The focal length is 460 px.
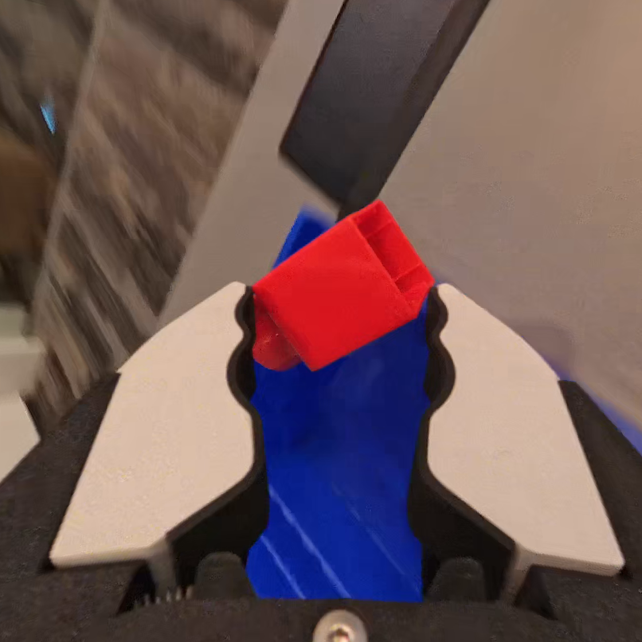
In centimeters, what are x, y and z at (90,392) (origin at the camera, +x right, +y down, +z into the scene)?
(-4.3, 1.3, 8.9)

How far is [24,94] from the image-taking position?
297.9 cm

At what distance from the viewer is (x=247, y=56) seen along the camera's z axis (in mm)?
1518

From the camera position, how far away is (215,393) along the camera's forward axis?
8.9 cm

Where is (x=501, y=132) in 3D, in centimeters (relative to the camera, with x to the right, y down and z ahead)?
(11.0, -11.4, 27.3)

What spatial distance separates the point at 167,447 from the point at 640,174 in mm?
259

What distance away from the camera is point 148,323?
2042 millimetres

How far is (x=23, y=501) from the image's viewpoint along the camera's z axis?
70 millimetres

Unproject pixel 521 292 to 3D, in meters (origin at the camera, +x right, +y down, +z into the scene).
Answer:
(0.121, -0.017, 0.269)

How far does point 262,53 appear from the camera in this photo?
4.832ft

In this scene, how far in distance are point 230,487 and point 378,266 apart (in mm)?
69

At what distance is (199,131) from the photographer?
172.2 cm

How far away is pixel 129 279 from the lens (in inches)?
84.04

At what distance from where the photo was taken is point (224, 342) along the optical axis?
103 millimetres
